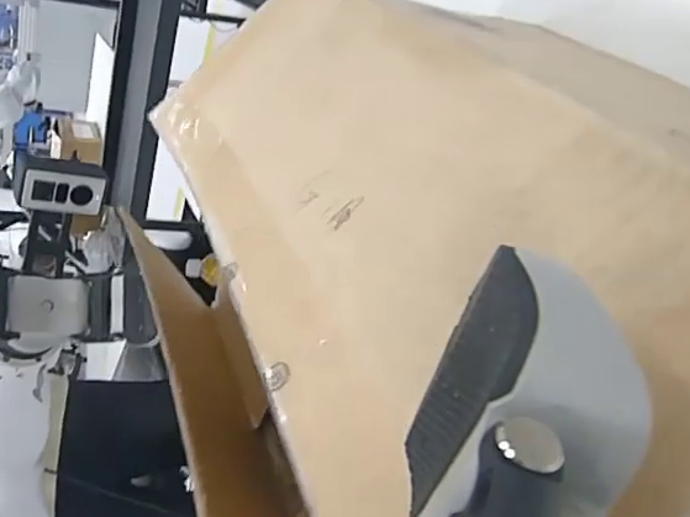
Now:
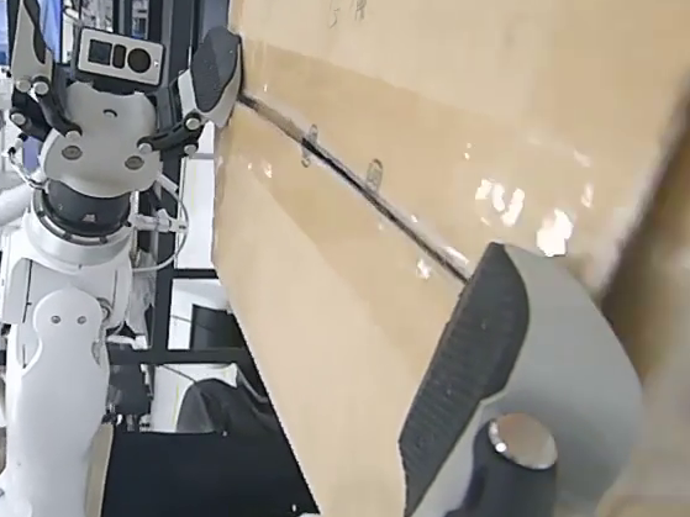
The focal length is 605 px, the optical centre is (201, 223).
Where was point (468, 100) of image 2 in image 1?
hidden
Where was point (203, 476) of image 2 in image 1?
[151, 423]
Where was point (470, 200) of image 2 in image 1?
hidden
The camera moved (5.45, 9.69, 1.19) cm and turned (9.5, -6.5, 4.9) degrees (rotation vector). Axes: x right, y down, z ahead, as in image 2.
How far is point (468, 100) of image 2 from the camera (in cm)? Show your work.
Same point in image 1: hidden, so can't triangulate
Depth by eye ≈ 12.1 cm
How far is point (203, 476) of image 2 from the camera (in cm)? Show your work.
Same point in image 1: (151, 423)
Lens distortion: small
Without the rotation = (151, 423) rotated by (-9.5, 6.5, -4.9) degrees = (242, 542)
Disparity in y = 542 - 476 = 66 px
Pixels from centre = 542 - 223 = 319 px
Depth = (focal length * move down - pixels from centre * move ahead) / disparity = (605 * 9.69 - 319 * 1.19) / 66 = (5862.45 - 379.61) / 66 = 5482.84 / 66 = 83.1 cm
